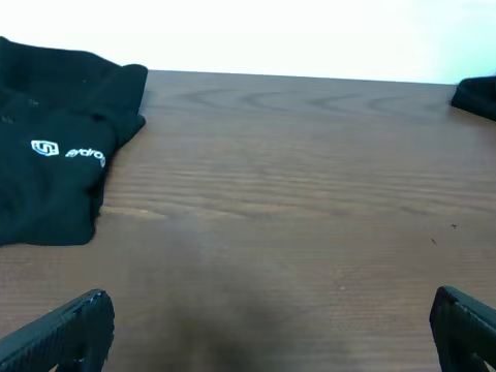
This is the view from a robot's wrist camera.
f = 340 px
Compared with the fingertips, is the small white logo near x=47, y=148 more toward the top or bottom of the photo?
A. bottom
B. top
B.
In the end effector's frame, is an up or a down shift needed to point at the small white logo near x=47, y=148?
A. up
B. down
B.
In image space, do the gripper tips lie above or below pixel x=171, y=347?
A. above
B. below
A.
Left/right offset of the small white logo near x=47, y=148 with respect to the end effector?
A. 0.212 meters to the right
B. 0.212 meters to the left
B.
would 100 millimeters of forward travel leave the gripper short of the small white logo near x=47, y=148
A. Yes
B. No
A.
